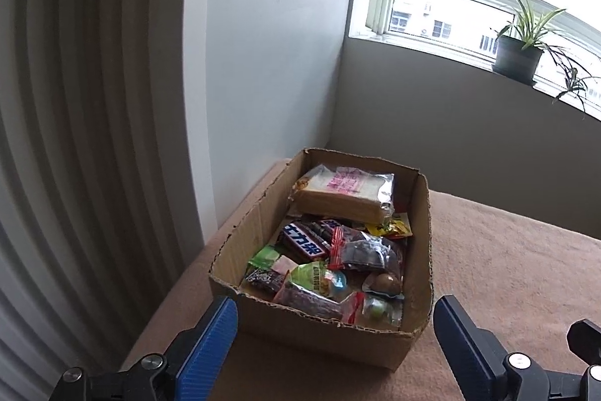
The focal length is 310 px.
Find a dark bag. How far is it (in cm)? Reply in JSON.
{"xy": [366, 255], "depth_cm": 29.0}
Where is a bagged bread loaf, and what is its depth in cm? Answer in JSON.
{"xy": [344, 190], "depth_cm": 34.6}
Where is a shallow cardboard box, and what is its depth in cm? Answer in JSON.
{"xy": [411, 235], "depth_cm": 34.3}
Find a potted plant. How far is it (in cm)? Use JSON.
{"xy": [520, 51], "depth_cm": 63.9}
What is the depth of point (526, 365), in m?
0.07
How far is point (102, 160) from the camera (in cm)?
27.5
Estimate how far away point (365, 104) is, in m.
0.84
